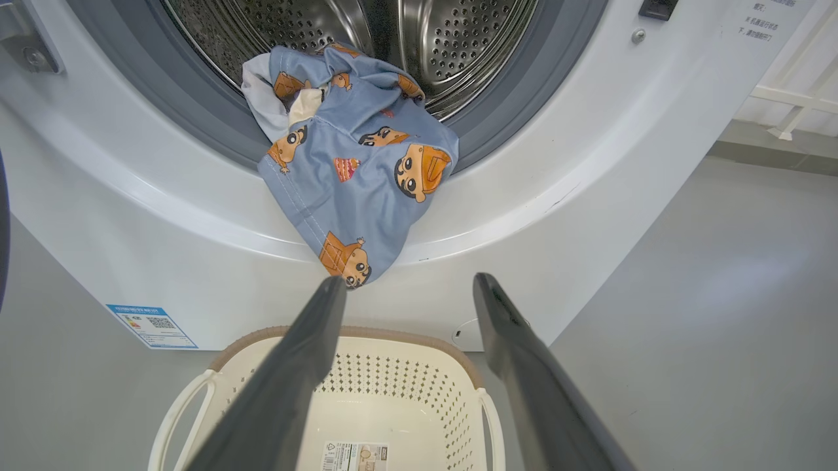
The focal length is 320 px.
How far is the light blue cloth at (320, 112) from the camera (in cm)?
26.3
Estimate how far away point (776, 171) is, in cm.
103.0
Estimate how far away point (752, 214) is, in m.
0.832
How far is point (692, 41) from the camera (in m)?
0.196
